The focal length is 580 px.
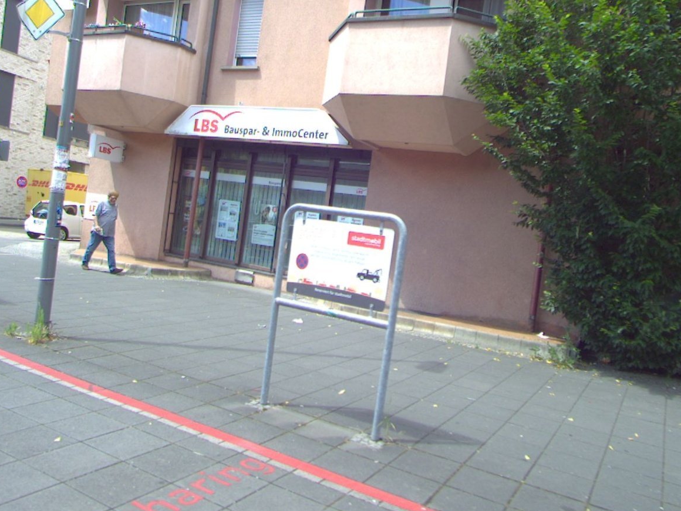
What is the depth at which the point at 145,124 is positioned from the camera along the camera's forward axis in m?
12.4

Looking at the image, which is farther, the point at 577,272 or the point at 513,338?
the point at 513,338

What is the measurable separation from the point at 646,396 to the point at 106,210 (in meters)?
9.90

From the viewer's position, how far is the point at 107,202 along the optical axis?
11669mm

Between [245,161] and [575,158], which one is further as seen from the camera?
[245,161]

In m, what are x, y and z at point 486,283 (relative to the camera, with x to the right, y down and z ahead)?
(2.47, 0.45, 9.84)

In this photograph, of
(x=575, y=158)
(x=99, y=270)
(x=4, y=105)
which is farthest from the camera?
(x=4, y=105)

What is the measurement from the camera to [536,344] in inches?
332

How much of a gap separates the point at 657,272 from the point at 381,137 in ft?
15.2

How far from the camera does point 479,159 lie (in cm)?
994

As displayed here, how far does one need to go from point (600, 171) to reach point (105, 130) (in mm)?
11691

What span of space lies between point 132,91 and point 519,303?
8507mm

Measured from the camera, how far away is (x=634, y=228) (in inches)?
267

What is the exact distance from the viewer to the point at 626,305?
23.9 feet

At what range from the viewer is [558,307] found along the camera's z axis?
8.26 m

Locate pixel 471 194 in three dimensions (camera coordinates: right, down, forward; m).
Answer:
(2.25, -1.00, 10.01)

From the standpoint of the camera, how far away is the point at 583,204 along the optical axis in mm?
7910

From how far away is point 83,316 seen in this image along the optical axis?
739 centimetres

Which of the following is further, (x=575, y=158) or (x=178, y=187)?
(x=178, y=187)

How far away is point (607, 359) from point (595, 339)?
2.16 ft

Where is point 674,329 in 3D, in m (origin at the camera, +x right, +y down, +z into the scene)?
(3.92, 0.84, 6.84)

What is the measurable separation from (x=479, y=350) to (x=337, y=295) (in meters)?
4.31

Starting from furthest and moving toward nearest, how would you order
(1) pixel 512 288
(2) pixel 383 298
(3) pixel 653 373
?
(1) pixel 512 288 > (3) pixel 653 373 > (2) pixel 383 298
